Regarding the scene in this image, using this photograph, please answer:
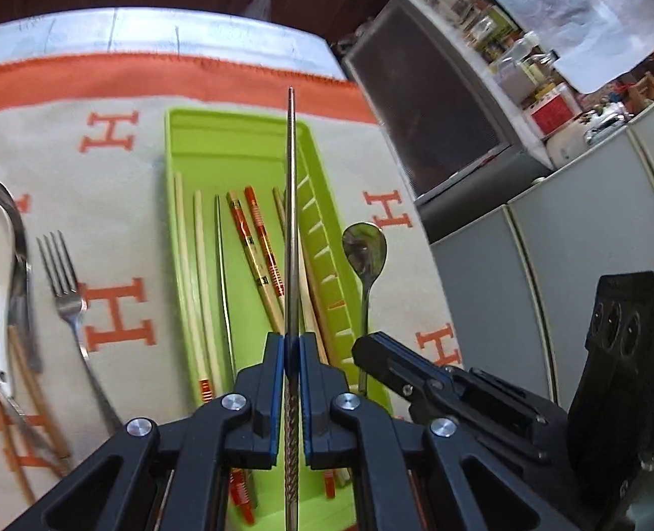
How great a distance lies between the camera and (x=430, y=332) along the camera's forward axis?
0.28 m

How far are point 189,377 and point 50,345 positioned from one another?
0.09 m

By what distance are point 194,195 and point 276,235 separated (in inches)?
2.71

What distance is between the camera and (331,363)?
215 millimetres

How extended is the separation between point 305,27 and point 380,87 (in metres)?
0.29

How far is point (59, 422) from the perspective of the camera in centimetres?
11.2

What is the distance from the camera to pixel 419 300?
11.34 inches

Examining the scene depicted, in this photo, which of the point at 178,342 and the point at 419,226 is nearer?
the point at 178,342

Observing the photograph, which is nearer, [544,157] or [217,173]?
[217,173]

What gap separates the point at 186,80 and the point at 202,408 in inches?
11.45

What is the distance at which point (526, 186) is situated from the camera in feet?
1.83

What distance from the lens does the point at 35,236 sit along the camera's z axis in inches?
5.30

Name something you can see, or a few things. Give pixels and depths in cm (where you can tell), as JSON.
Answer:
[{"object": "fork", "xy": [67, 288], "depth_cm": 14.0}, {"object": "metal chopstick", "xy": [292, 222]}, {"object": "green tray", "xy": [220, 142], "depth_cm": 21.5}]

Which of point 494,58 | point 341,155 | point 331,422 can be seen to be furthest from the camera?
point 494,58

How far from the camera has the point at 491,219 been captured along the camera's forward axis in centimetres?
56.9

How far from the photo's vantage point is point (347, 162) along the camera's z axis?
12.13 inches

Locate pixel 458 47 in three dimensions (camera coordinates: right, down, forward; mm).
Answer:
(320, -491, 533)

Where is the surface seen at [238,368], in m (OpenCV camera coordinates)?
(-0.055, 0.066, 0.184)
